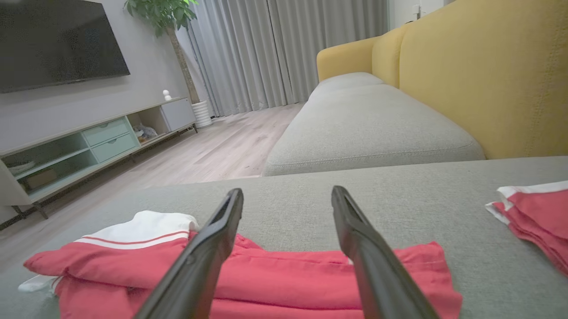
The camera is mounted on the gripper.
Depth of pixel (x=442, y=217) from the viewer?
24 cm.
How far away does pixel (x=41, y=97) sit from the point where this was shot?
172 cm.
Who's farther from the camera here, pixel (x=167, y=56) or pixel (x=201, y=46)?
Pixel (x=201, y=46).
How far does the camera sit from pixel (x=207, y=35)?
345 cm.
pixel (x=262, y=28) vs pixel (x=102, y=156), which is further away
Pixel (x=262, y=28).
Roughly how far is pixel (x=442, y=217) from pixel (x=41, y=97) in the actual scene?
274 cm.
